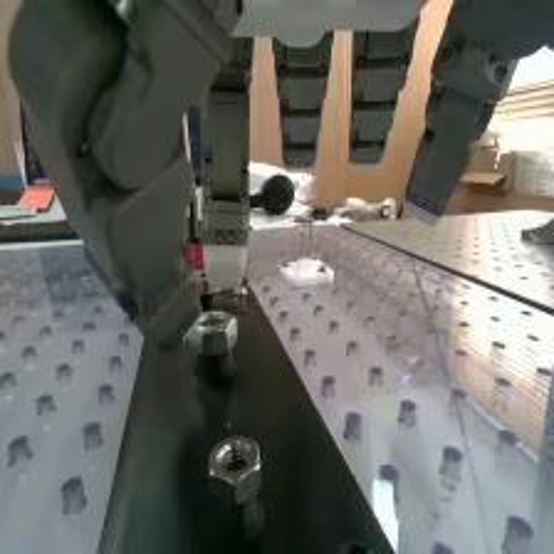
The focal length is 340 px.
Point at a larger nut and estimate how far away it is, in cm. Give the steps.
Location: (236, 463)
Edges: (208, 471), (260, 471)
Size in pixels = 260 - 208 = 52 px
Physical size ≈ 1.3 cm
Distance from the camera = focal length · physical size / size in pixels = 340 · 1.3 / 52 = 8.5 cm
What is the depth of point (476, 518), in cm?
9.5
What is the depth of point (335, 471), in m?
0.101
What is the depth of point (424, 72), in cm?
290.5
